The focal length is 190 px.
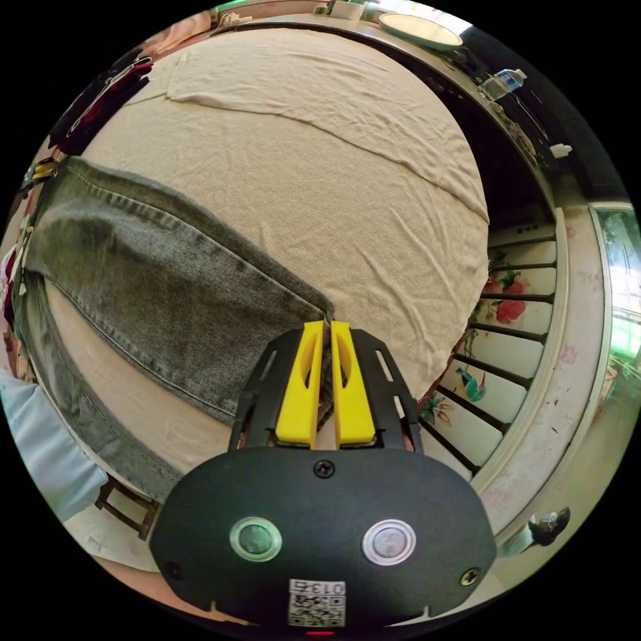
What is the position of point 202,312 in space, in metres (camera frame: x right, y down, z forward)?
(-0.111, -0.013, 0.154)

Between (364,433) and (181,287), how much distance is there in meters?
0.187

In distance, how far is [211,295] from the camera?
15.1 cm

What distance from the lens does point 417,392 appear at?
209 millimetres

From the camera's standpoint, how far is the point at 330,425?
0.200 m

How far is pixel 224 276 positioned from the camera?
0.151 meters

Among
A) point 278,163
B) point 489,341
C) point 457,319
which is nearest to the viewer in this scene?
point 278,163

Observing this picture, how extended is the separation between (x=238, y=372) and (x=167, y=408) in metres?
0.111

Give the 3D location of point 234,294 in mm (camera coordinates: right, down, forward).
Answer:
(-78, -28, 154)

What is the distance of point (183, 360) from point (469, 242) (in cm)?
37.6

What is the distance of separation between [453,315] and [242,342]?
0.245 metres

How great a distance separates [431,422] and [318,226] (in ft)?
1.982

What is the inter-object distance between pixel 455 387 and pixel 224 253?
25.22 inches

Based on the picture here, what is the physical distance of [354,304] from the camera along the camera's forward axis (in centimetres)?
18.0

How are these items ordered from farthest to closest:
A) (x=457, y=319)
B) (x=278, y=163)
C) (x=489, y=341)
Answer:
(x=489, y=341), (x=457, y=319), (x=278, y=163)

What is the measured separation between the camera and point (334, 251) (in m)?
0.169

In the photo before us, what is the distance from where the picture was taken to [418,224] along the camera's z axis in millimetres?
178

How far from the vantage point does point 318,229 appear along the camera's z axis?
16.3cm

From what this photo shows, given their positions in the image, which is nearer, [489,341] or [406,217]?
[406,217]

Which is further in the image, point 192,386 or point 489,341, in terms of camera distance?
point 489,341

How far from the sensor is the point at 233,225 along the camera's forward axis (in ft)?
0.490

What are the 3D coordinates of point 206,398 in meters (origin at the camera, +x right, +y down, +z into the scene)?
(-0.122, 0.077, 0.168)

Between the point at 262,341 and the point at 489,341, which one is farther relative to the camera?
the point at 489,341
